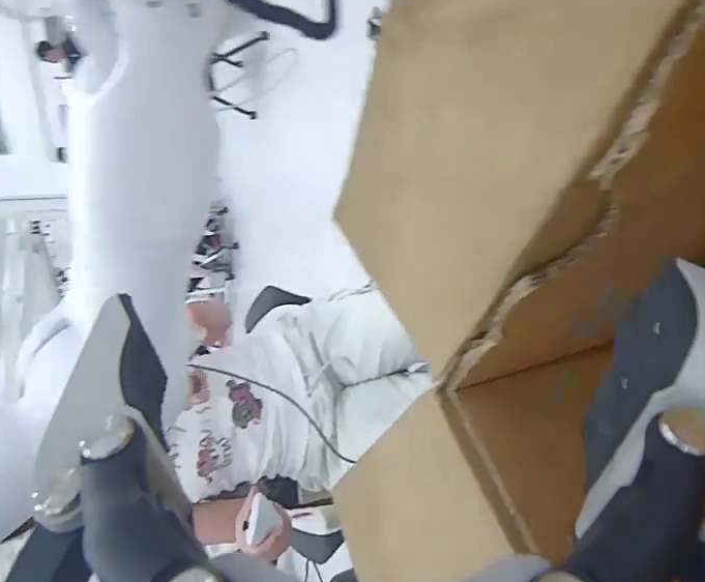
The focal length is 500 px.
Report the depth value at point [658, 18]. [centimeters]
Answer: 12
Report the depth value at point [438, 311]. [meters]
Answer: 0.23
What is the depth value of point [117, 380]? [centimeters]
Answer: 10
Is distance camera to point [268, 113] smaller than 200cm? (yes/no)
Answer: no
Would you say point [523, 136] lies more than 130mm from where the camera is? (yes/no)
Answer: yes
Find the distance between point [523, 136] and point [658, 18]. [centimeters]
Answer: 6
